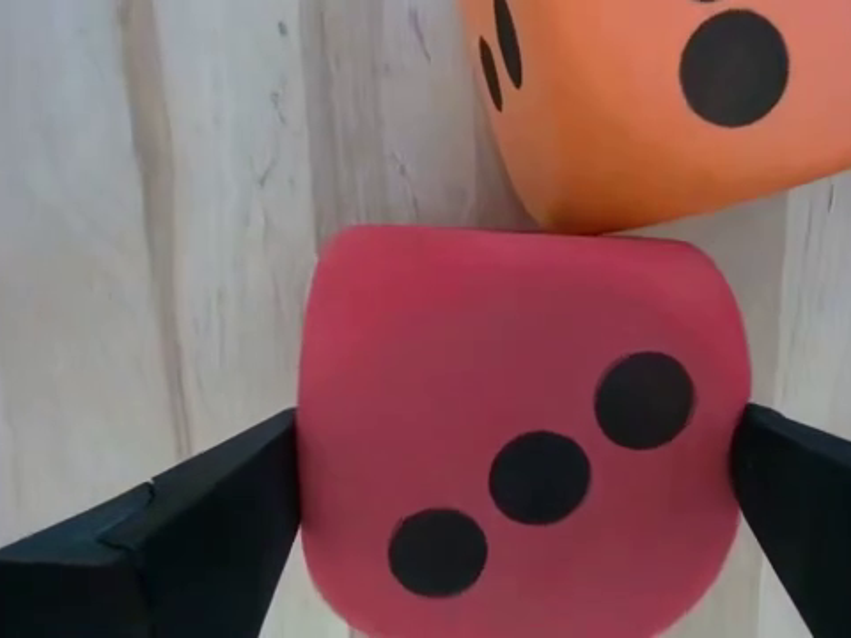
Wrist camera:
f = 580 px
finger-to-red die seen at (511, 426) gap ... 0.6 inches
